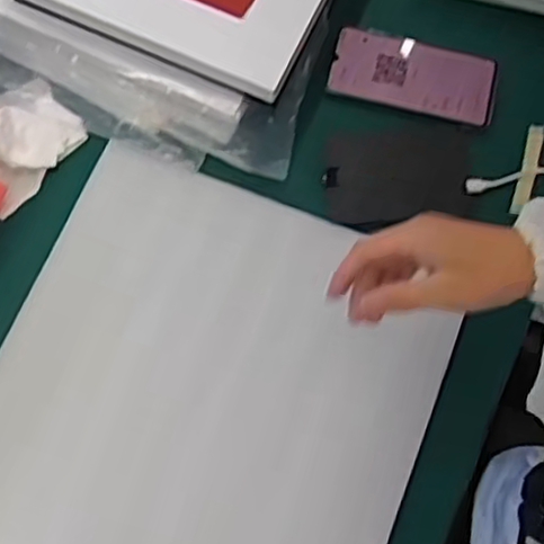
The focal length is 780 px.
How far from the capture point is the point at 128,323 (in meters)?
0.792

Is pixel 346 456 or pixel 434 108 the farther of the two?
pixel 346 456

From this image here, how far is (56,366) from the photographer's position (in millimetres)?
799

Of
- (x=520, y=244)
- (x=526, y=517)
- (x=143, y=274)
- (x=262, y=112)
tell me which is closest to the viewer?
(x=520, y=244)

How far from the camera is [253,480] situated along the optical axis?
84.3 centimetres

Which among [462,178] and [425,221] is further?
[462,178]

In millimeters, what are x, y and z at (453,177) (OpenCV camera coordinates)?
(153, -80, 663)

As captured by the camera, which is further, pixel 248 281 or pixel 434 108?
pixel 248 281

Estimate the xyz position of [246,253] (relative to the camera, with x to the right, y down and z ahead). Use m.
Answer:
(-0.025, -0.018, 0.760)

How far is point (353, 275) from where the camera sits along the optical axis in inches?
20.30

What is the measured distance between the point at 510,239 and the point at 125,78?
34.7cm

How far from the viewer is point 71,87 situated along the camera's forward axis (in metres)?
0.661

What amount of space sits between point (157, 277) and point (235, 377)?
0.139m

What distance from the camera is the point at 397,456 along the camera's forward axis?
825 mm

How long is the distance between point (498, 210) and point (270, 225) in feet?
0.676

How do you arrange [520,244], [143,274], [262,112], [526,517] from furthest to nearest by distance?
[143,274] → [262,112] → [526,517] → [520,244]

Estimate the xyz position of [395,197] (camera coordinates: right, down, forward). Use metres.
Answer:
(0.104, -0.063, 0.660)

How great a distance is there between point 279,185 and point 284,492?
364 mm

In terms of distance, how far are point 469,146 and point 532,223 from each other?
21.0 centimetres

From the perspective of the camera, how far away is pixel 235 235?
2.455 feet

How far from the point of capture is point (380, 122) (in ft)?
2.202

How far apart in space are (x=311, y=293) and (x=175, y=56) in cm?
27.3

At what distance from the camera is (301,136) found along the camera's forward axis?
26.12 inches
